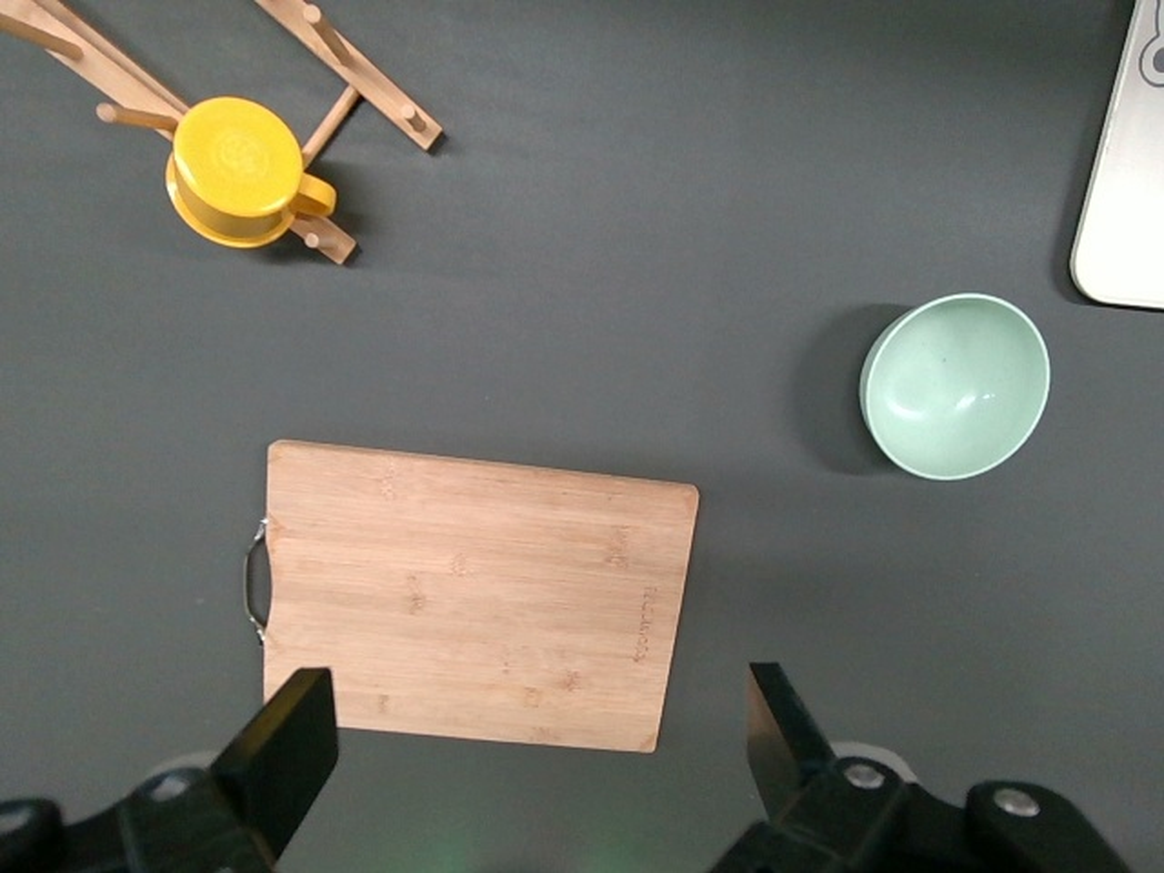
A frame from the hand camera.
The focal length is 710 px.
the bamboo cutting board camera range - 566 millimeters.
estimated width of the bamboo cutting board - 324 millimeters.
